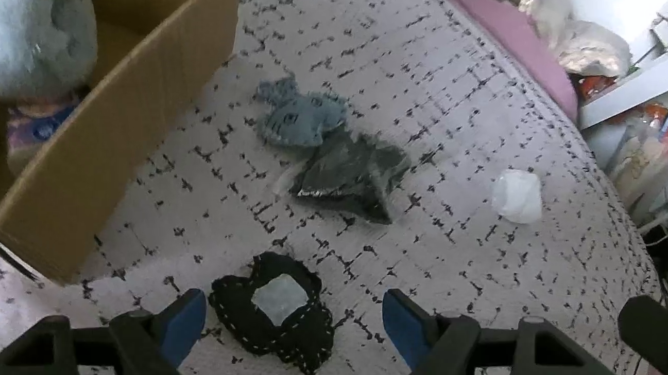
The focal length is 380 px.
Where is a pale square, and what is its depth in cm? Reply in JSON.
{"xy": [276, 319], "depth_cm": 18.2}
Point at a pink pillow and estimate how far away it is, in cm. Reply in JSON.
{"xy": [506, 30], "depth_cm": 47.0}
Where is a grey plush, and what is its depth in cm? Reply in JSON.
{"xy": [26, 36], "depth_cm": 14.5}
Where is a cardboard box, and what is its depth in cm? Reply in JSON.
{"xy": [176, 30], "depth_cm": 16.5}
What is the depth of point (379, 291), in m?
0.223
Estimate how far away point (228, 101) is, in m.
0.267
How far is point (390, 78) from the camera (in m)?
0.328
